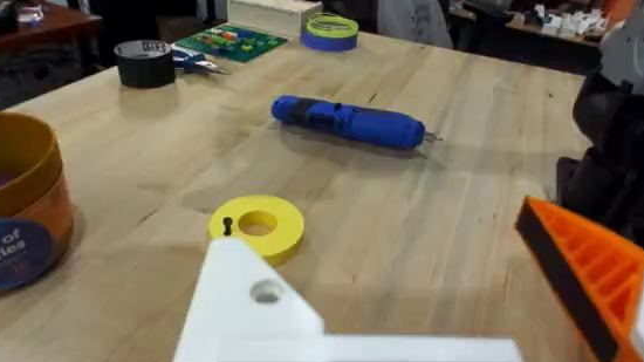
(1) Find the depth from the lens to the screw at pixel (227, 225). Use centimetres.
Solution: 39.2 cm
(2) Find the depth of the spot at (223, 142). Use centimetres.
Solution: 55.2 cm
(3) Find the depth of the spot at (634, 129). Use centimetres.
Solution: 35.8 cm
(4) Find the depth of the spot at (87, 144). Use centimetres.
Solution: 52.5 cm
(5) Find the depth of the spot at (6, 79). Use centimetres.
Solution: 287.6 cm
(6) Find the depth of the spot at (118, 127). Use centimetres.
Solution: 56.5 cm
